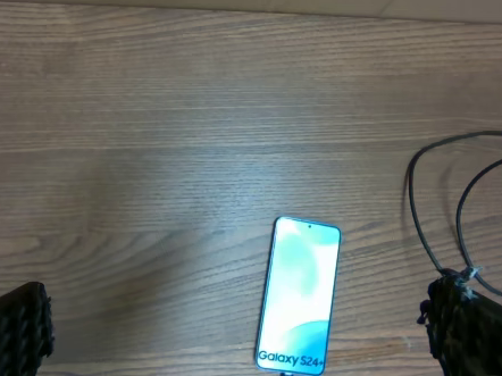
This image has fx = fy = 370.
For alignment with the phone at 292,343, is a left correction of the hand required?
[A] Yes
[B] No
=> [B]
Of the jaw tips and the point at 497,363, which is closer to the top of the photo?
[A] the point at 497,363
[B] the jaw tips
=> [B]
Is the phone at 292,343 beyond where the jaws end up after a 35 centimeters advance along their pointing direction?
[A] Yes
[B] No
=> [B]
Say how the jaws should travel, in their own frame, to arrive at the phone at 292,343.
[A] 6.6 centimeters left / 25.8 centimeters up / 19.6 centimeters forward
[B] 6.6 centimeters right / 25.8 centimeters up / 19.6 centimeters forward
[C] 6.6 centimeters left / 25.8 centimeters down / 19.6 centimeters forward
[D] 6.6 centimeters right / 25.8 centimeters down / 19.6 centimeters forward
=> [D]
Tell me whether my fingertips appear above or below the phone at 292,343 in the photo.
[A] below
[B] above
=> [B]
